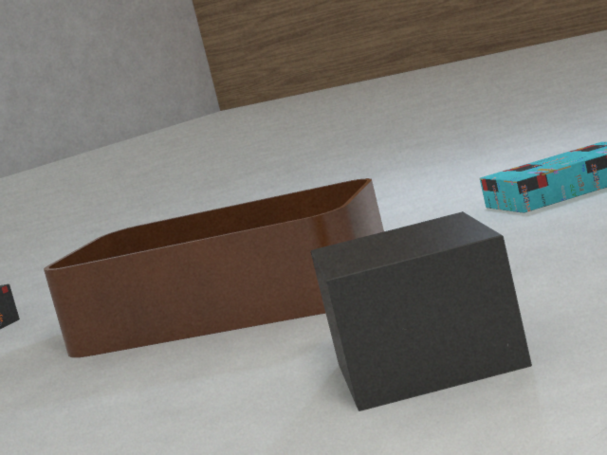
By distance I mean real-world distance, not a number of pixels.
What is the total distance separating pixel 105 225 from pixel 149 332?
3.519 ft

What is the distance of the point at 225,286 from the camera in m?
1.091

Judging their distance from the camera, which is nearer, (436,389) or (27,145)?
(436,389)

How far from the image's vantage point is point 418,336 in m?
0.777

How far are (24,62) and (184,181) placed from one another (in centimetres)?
223.8

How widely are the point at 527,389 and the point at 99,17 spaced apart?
14.559 feet

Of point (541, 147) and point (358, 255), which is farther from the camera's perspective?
point (541, 147)

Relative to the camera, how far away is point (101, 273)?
111.6 centimetres

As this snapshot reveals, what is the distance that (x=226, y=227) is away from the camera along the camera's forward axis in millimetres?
1282

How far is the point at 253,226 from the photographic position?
4.181 ft

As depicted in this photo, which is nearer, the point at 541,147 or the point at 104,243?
the point at 104,243

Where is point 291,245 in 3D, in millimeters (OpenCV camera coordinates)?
(-11, 17, 1069)

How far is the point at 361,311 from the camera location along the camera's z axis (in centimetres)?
77.2

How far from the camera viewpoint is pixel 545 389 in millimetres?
737

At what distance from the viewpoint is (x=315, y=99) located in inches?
179.73

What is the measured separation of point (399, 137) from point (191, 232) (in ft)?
3.862

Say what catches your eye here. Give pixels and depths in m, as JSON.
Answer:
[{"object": "bin", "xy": [206, 269], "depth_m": 1.092}]

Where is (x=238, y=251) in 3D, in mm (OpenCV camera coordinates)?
(-59, 22, 1081)
